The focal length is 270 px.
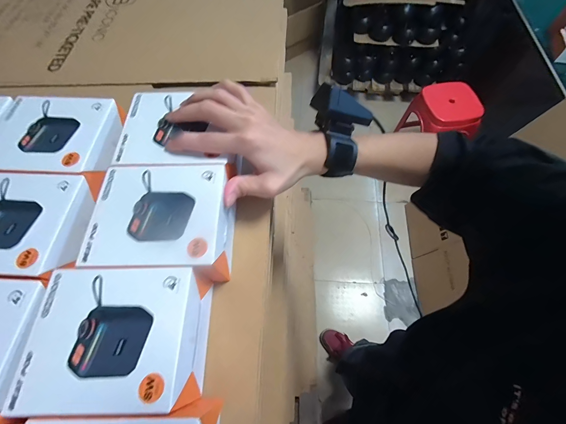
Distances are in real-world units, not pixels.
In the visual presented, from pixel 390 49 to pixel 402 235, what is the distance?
112.0cm

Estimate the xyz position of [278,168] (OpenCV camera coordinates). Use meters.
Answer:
(-0.003, -0.042, 0.266)

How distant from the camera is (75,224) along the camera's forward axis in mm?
241

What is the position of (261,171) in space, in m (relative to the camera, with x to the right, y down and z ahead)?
(-0.020, -0.039, 0.268)

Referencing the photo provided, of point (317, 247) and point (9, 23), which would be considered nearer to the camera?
point (9, 23)

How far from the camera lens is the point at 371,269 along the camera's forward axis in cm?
137.8

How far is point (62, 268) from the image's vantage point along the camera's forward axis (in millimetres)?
224

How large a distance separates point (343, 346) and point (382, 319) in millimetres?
238

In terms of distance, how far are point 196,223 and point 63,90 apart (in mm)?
353

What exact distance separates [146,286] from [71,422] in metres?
0.091

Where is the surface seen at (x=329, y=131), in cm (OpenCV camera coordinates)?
(5.2, -8.8, 29.4)

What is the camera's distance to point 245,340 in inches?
10.27

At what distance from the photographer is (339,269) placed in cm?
135.4

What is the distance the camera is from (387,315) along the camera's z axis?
1270mm

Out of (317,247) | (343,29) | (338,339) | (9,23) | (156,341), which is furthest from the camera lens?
(343,29)

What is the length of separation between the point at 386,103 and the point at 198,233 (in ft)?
6.609

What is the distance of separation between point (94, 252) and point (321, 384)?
1.232 meters

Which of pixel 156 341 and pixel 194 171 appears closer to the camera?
pixel 156 341

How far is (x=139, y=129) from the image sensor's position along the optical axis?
0.284 metres

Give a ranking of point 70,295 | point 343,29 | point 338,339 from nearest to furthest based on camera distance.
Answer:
point 70,295 → point 338,339 → point 343,29

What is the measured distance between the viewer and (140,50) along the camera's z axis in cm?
48.4

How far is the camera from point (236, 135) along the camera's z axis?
0.249 meters

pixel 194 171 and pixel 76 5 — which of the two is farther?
pixel 76 5
